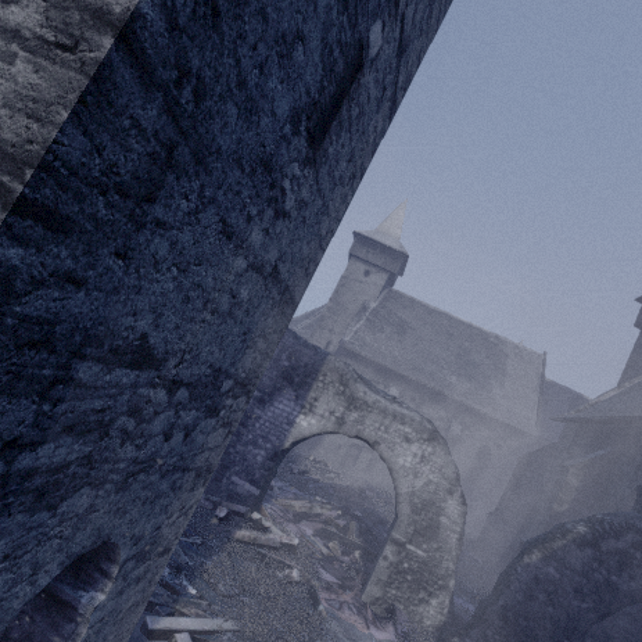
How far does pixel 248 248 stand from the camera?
297 centimetres

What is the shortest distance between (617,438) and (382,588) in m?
10.6

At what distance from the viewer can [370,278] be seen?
106 ft

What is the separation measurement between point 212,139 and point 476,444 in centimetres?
2762

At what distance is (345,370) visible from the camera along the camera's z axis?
32.7ft

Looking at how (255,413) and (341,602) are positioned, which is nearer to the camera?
(341,602)

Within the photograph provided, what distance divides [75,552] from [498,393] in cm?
2867

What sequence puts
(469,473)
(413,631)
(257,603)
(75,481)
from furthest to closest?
1. (469,473)
2. (413,631)
3. (257,603)
4. (75,481)

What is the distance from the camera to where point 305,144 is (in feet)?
10.2

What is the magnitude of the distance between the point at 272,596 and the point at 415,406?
2144 cm

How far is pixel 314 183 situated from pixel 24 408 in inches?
101

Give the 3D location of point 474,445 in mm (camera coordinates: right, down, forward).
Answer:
(9521, 7760, 26373)

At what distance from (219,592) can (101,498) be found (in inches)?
183

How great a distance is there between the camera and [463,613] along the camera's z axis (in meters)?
9.99

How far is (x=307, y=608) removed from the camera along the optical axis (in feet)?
21.9

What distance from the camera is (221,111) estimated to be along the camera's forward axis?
2.08 meters

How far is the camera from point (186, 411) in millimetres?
3156

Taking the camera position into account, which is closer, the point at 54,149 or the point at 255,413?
the point at 54,149

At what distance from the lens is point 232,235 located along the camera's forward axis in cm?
267

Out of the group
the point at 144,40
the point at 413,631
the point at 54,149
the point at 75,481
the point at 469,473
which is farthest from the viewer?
the point at 469,473

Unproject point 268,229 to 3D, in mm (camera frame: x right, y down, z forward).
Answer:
(-354, -617, 3132)

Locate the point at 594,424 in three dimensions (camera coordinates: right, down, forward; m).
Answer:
(10.51, 4.03, 16.21)
